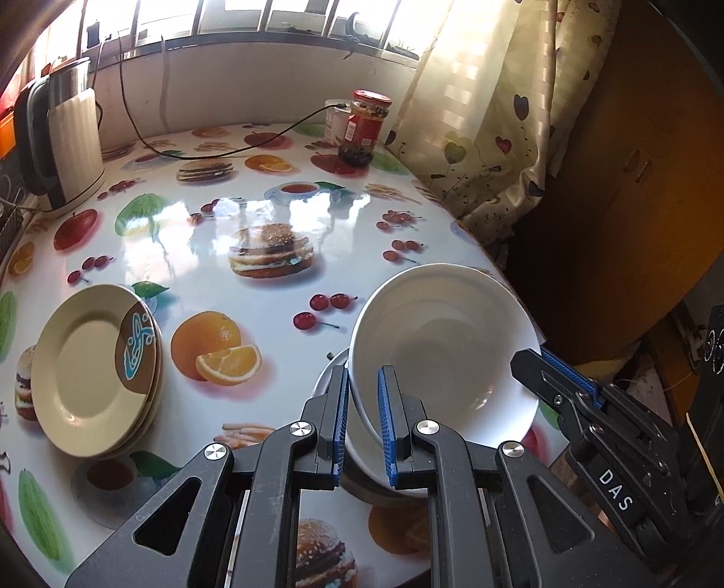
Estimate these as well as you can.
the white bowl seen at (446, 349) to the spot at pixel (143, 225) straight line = 36 centimetres.
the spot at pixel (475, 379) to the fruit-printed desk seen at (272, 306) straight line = 18 centimetres.
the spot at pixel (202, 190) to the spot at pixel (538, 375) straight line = 42 centimetres.
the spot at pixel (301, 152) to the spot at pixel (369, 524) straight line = 54 centimetres.
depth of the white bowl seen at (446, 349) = 16 centimetres.
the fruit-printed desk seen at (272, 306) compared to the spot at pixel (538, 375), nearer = The spot at pixel (538, 375).
